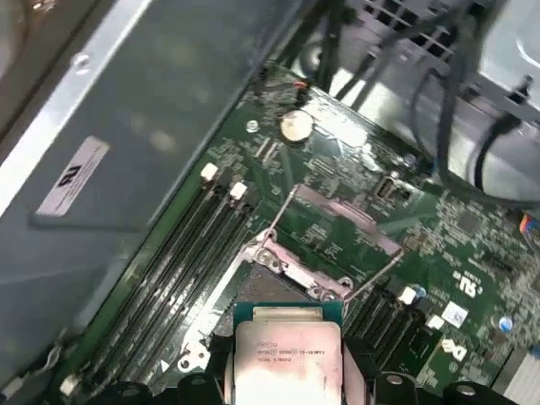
- far object the cpu near (287, 367) vs the open socket near (278, 283): open socket
- far object pixel (146, 36) vs pixel (366, 297): pixel (366, 297)
- far object pixel (428, 260) vs pixel (276, 333): pixel (428, 260)
- lens-to-pixel (265, 47) distance (millimeters): 235
- estimated 3D distance, the open socket near (278, 283) to the cpu near (287, 367) (millimeters): 80
- sensor-to-pixel (379, 202) distance (millimeters): 237
